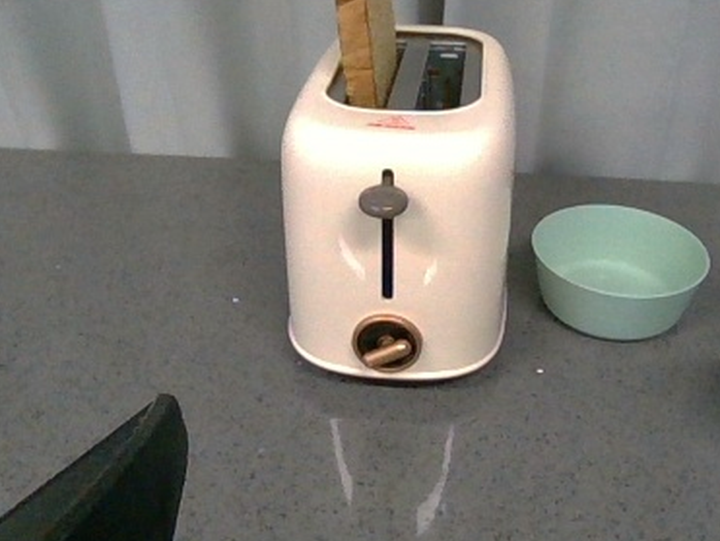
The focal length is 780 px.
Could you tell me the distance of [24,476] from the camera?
420mm

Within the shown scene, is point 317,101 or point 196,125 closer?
point 317,101

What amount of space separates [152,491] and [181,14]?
2.138 ft

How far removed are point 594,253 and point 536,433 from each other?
191mm

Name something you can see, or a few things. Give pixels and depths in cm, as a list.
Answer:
- toaster (396, 223): 39.4 cm

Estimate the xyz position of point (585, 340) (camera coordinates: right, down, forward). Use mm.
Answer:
(150, 47, 506)

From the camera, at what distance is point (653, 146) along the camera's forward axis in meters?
0.69

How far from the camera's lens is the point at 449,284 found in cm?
41.5

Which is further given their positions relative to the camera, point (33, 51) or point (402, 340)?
point (33, 51)

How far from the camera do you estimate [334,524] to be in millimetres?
385

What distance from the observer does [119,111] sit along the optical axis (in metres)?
0.77

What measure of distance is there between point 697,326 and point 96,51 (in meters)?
0.57

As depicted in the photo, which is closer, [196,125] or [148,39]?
[148,39]

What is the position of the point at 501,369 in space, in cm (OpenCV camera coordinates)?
(8.9, 6.2, 48.2)

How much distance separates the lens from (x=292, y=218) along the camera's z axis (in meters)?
0.43

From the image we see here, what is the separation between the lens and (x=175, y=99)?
0.73 m

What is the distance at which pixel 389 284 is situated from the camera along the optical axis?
41.4 cm

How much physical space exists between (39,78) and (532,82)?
0.46 meters
